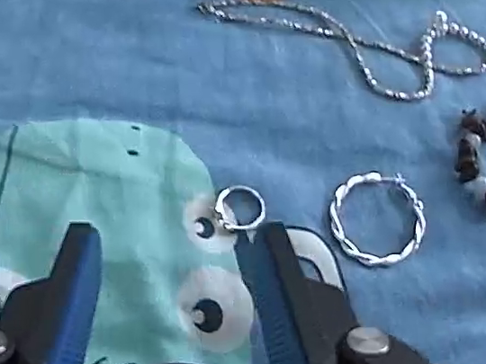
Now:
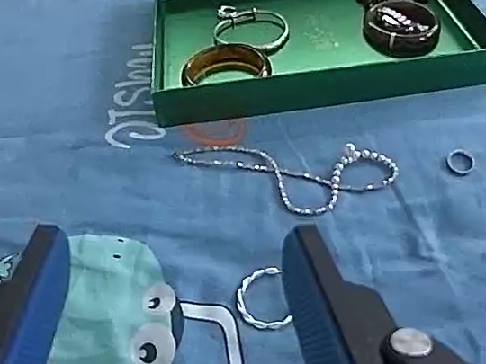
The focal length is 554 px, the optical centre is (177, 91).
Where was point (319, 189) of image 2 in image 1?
[408, 67]
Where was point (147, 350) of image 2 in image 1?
[205, 311]
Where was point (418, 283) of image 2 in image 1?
out of view
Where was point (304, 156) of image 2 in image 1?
[377, 23]
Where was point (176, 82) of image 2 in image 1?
out of view
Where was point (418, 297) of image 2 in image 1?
out of view
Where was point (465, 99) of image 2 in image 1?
out of view
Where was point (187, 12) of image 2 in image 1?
out of view
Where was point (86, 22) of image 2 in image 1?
out of view
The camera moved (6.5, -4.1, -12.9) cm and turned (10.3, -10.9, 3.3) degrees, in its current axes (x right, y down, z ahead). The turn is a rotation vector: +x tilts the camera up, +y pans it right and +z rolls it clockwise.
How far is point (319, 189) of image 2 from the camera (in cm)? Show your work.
Same point in image 1: (408, 67)
Lens distortion: too large to triangulate
Estimated depth ≈ 36.0 cm
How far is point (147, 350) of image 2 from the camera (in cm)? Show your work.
Same point in image 1: (205, 311)
Lens distortion: too large to triangulate
Estimated depth ≈ 29.1 cm
